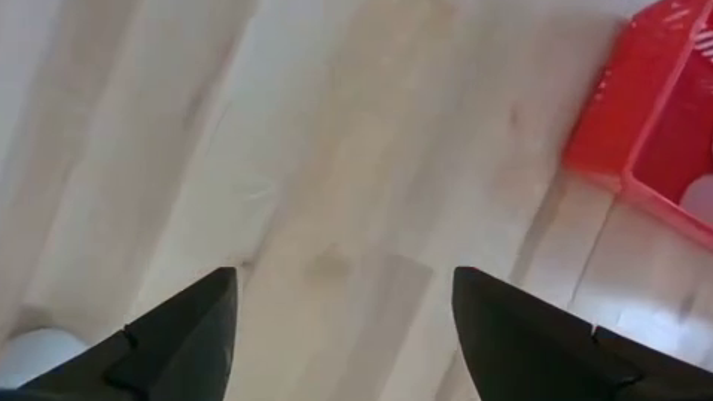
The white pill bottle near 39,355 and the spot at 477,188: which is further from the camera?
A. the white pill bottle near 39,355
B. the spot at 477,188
B
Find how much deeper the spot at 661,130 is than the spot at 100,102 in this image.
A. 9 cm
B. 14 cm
A
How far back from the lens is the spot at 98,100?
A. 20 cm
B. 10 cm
A
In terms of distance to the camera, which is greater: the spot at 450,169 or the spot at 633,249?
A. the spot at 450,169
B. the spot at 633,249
B
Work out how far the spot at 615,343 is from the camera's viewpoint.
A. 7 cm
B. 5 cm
A
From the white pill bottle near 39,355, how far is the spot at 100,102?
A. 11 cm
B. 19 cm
A
